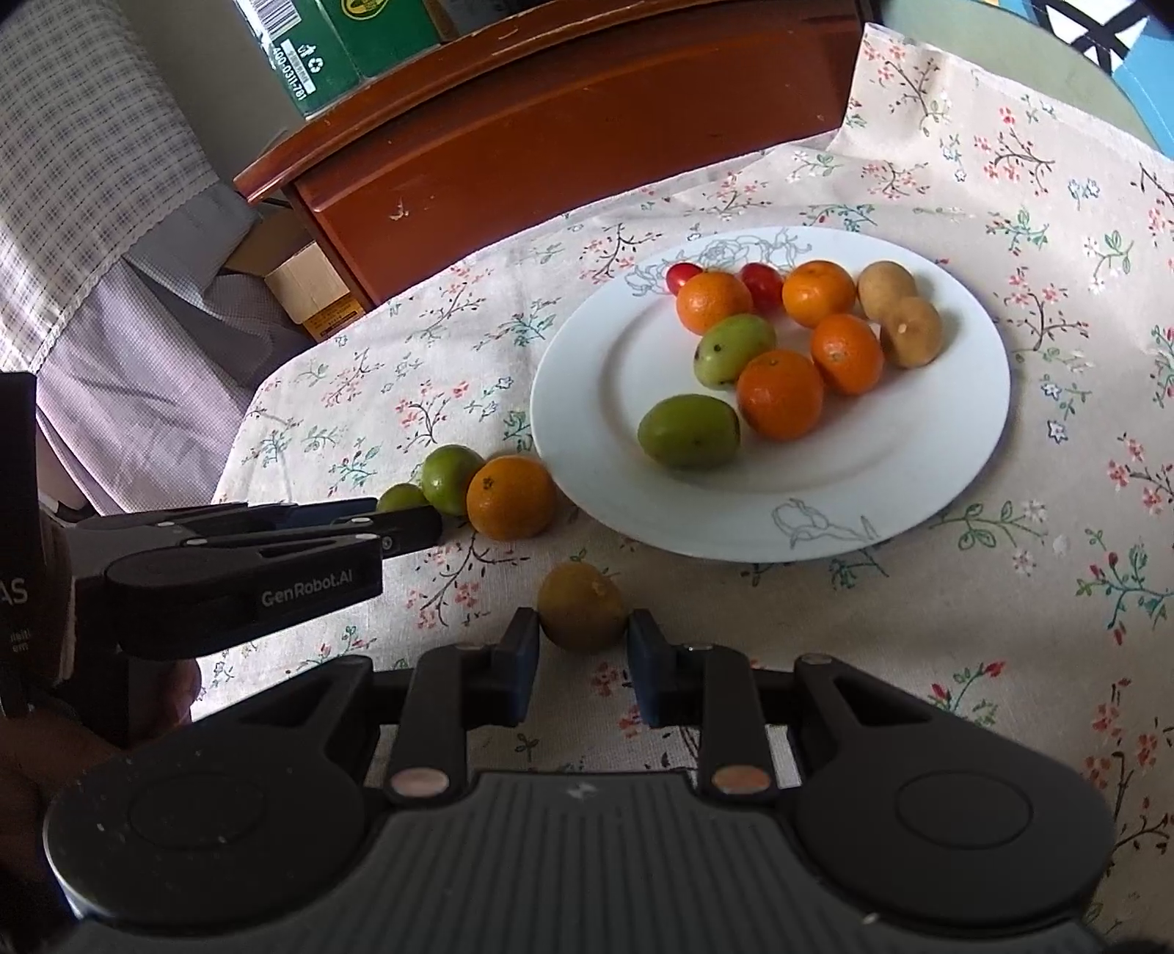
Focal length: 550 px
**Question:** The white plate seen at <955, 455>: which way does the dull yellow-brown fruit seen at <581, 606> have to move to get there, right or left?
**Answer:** Right.

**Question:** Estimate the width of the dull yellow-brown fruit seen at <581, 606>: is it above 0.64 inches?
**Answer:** Yep.

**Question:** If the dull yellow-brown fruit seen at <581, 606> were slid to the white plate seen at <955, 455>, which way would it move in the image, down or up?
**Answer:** Up.

